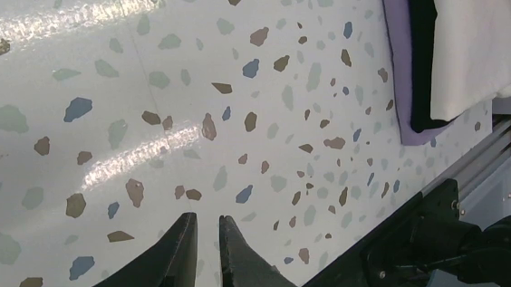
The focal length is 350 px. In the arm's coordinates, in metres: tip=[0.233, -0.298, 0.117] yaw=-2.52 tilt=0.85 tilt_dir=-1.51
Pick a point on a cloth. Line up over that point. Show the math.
Cloth: pixel (399, 18)
Where the gripper would land: (129, 177)
Error right in the picture ≈ 0.269 m
Error up in the picture ≈ 0.137 m
Picture right, in the arm's axes = (cos(yaw), sin(yaw)) = (cos(-2.52), sin(-2.52)) = (-0.813, -0.582)
Picture up, in the arm's axes = (-sin(yaw), cos(yaw)) = (0.582, -0.813)
Move = error right · picture right + error up · picture up = 0.269 · (-0.813, -0.582) + 0.137 · (0.582, -0.813) = (-0.139, -0.268) m
Target = tip + move = (0.233, -0.298) + (-0.139, -0.268) = (0.094, -0.566) m
Length of the move = √((-0.139)² + (-0.268)²) = 0.302 m
Lined up already (within 0.02 m)? 0.302 ≥ 0.02, so no
